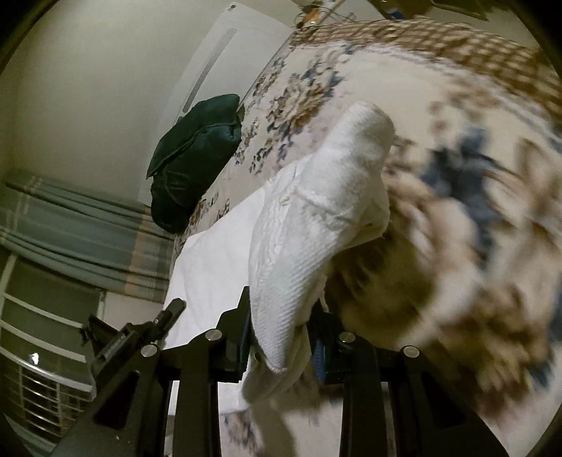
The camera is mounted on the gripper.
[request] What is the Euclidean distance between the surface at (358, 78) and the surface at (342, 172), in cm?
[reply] 49.5 centimeters.
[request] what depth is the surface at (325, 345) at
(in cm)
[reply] 7.3 centimeters.
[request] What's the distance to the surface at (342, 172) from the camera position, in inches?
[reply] 2.9 inches.
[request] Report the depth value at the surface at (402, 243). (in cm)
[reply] 25.5 centimeters.
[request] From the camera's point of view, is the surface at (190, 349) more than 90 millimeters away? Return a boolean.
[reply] False
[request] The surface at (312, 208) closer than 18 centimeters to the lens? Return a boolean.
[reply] True
